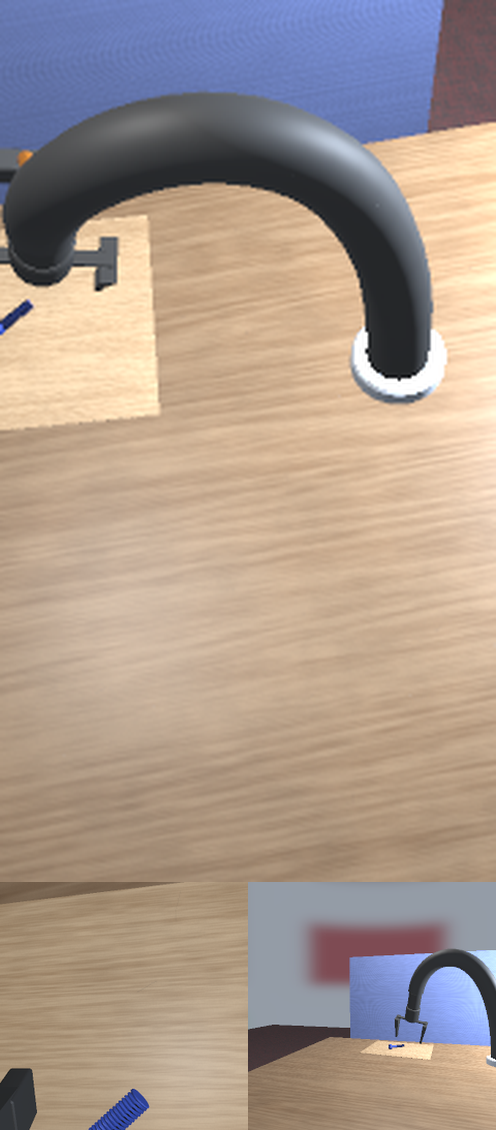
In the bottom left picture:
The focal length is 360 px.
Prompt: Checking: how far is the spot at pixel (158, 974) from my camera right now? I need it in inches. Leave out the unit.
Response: 7.1

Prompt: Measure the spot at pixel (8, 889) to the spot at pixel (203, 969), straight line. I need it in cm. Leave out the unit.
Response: 11.9

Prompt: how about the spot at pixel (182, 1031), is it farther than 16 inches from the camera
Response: No.

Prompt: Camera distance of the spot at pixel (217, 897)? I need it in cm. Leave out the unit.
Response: 17.7

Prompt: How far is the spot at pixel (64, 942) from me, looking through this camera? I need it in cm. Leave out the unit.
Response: 19.3

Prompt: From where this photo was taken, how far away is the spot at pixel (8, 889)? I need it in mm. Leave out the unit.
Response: 206

